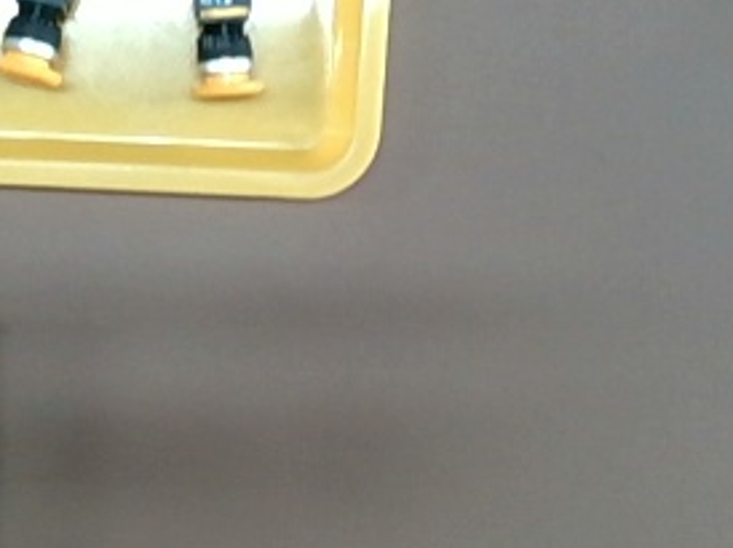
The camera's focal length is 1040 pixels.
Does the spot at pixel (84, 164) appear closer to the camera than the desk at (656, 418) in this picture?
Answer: Yep.
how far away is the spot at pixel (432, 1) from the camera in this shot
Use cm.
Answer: 58 centimetres.
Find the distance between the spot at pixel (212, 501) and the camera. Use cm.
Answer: 59 centimetres.
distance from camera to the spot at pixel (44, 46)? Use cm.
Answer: 50 centimetres.
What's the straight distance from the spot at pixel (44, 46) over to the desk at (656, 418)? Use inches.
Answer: 16 inches.
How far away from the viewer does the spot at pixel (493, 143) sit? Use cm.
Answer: 59 centimetres.
